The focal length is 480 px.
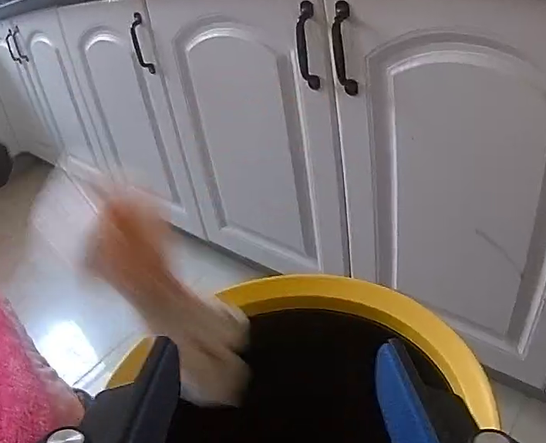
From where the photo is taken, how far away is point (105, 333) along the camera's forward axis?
1.054 metres

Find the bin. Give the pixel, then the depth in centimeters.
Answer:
[437, 322], 31.1 centimeters

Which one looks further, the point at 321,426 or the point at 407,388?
the point at 321,426

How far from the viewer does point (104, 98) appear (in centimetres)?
107.5

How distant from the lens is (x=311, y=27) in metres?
0.581

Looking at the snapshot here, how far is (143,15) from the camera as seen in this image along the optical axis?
2.611 ft

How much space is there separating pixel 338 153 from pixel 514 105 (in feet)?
0.934

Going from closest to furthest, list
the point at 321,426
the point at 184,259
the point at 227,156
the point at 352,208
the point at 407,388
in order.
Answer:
the point at 407,388 → the point at 321,426 → the point at 352,208 → the point at 227,156 → the point at 184,259

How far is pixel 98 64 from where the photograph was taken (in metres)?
1.002

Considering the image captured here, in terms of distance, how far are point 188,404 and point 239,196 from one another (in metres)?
0.596

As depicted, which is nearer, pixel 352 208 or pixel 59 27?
pixel 352 208

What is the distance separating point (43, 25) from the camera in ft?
3.574

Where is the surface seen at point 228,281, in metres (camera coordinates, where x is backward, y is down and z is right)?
(-1.119, 0.143, -0.106)

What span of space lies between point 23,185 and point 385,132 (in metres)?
1.621

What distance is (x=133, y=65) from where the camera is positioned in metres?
0.910

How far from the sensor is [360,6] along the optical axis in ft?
1.692

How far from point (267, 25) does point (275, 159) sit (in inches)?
9.32

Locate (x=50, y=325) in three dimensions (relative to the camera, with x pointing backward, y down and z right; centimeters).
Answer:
(-109.4, 26.2, -56.9)
